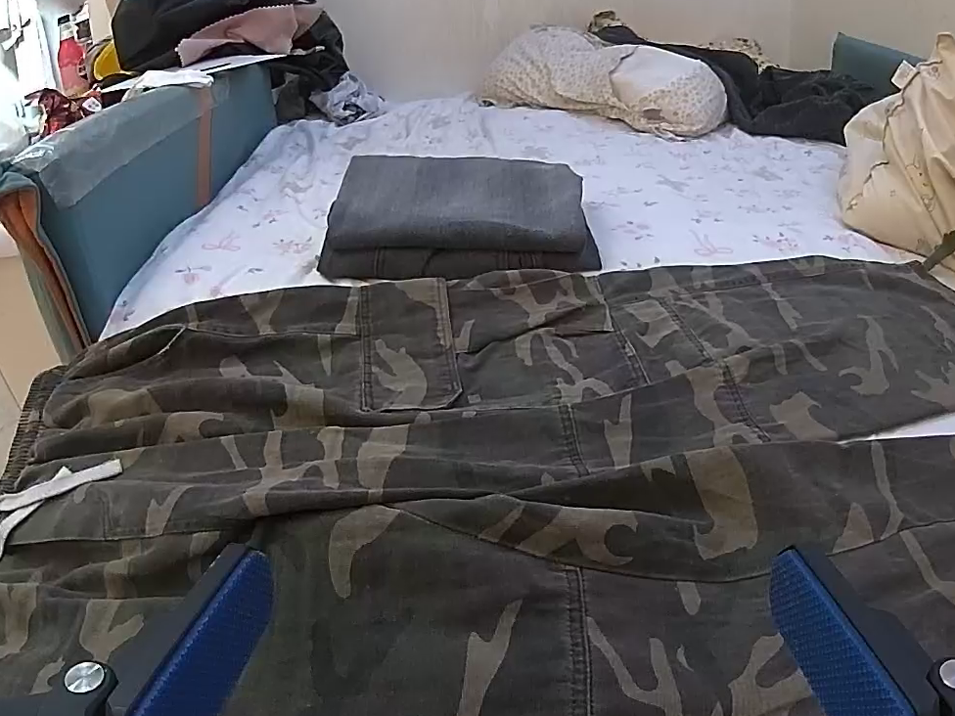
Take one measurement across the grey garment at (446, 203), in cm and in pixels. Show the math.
Physical size ~ 25.6 cm
Edge pixels: (335, 202), (582, 205)
Size in the image = sqrt((582 - 335)**2 + (205 - 202)**2) = 247 px
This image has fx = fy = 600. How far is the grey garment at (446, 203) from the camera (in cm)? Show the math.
Distance from the camera = focal length * physical size / size in the image = 600 * 25.6 / 247 = 62.2 cm
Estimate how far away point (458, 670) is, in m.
0.263
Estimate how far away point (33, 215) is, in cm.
39.8
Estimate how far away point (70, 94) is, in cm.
89.7
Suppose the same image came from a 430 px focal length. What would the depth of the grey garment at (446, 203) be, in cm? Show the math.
Distance from the camera = focal length * physical size / size in the image = 430 * 25.6 / 247 = 44.6 cm
